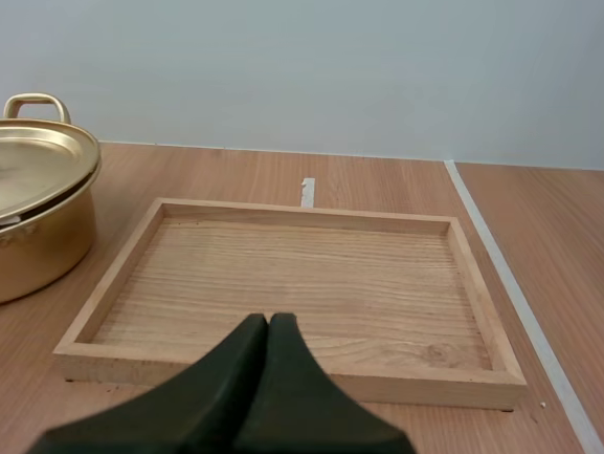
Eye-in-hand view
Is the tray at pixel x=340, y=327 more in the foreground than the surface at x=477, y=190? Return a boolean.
True
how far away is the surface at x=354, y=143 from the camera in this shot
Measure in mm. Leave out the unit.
473
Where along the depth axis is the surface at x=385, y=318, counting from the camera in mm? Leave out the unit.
273
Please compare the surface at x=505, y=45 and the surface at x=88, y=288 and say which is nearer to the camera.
surface at x=88, y=288
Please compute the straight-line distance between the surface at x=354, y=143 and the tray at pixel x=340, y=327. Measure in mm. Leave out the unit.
267
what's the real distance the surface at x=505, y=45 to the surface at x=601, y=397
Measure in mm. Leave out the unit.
331
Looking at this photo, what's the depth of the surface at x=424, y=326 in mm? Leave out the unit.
268
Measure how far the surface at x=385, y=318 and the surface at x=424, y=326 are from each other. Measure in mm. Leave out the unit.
26
